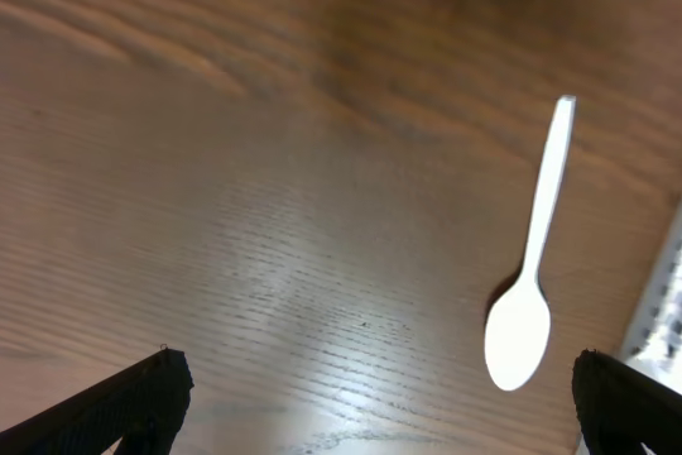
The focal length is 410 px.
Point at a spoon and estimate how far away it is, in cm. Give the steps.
Pixel: (518, 322)
Edge pixels: (505, 390), (564, 96)
Size in the image = sqrt((564 - 505)^2 + (390 - 96)^2) = 300 px
Physical size ≈ 17.1 cm
Depth = focal length * physical size / size in the image = 410 * 17.1 / 300 = 23.4 cm
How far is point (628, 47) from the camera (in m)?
0.213
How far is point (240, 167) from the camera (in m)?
0.223
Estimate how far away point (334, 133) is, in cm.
22.0
